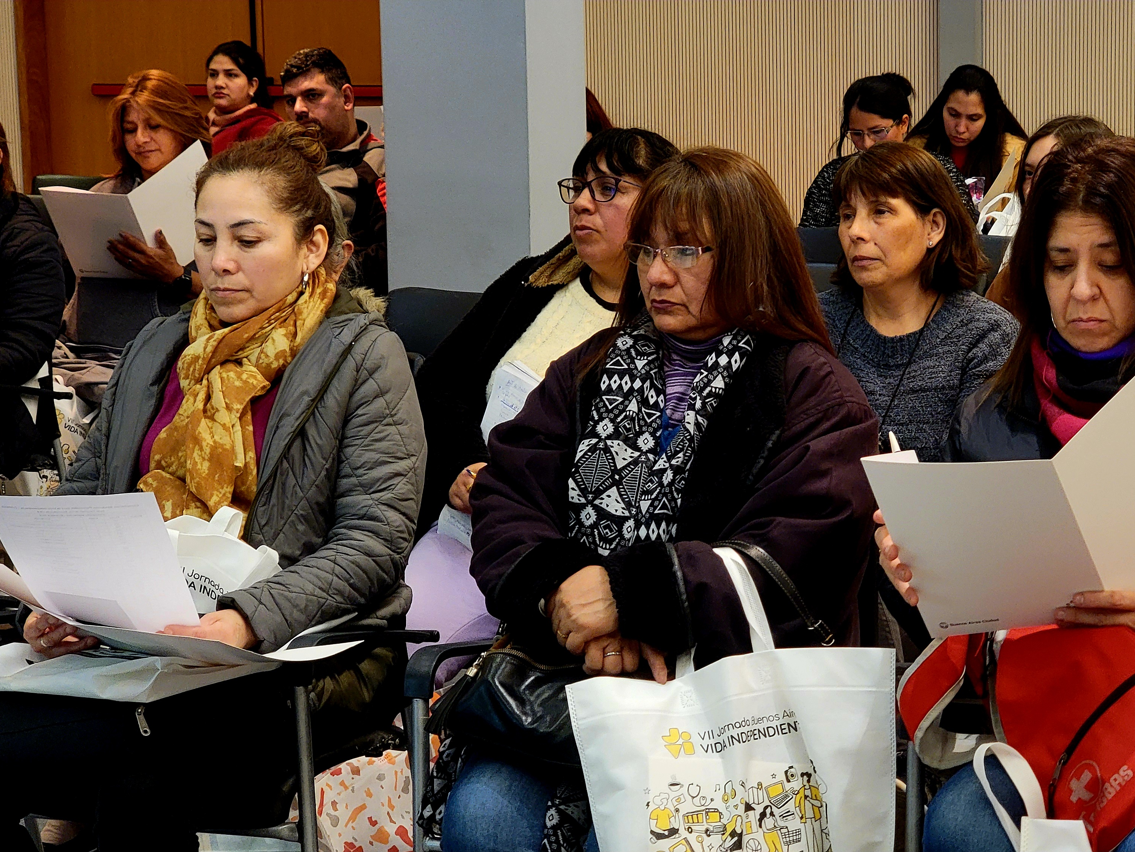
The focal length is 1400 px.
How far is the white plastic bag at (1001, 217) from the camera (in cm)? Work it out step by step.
Edge pixels: (1002, 193), (1002, 236)
Real span ≈ 14.0 cm
Span in pixels = 236 − 193 = 43 px
Distance from the camera = focal length × real span / span in pixels = 1400 × 14.0 / 43 = 455.8 cm
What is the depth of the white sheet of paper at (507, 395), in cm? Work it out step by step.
Edge pixels: (532, 370), (482, 439)
Real span ≈ 18.2 cm
Span in pixels = √((532 − 482)² + (439 − 370)²) = 85 px
Distance from the camera = focal length × real span / span in pixels = 1400 × 18.2 / 85 = 299.8 cm
